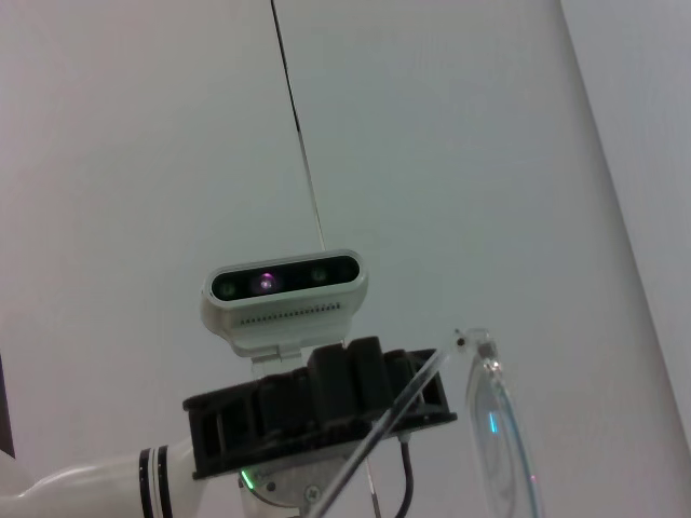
distance from camera to the spot at [134, 284]?
Roughly 0.739 meters.

Please report the distance between the lens and the spot at [642, 281].
Roughly 0.802 meters.

Check whether the distance from the camera to the spot at [398, 193] is below 2 meters. Return a boolean.
True

distance from the spot at [230, 155] to the spot at [642, 281]?
Roughly 0.518 meters.

From the spot at [232, 220], how far is the spot at [134, 284]?
Roughly 0.130 meters.

Camera distance of the spot at [489, 134]?
Roughly 0.798 meters.

Depth estimate for the spot at [230, 155], please.
Roughly 0.760 meters.

Where along the depth axis is the spot at [290, 110], counting from the camera?
Roughly 0.776 meters.

